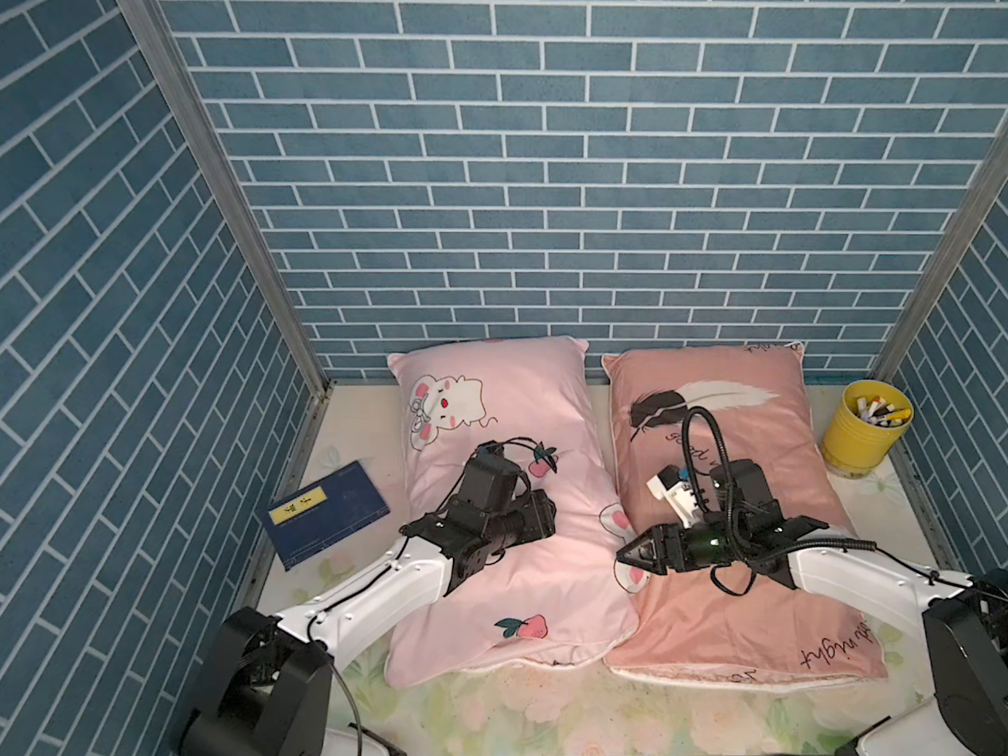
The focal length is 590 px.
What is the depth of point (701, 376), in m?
1.15
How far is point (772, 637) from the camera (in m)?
0.87
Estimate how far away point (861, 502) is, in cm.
106.7
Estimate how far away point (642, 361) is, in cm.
118.6
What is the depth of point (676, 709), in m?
0.83
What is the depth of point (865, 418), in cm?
99.7
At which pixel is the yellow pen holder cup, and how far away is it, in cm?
(867, 421), 99.4 cm
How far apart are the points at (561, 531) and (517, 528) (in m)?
0.11
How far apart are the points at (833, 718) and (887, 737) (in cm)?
23.7
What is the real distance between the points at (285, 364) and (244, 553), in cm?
37.2
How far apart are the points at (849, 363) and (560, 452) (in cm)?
68.5
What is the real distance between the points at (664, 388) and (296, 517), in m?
0.70
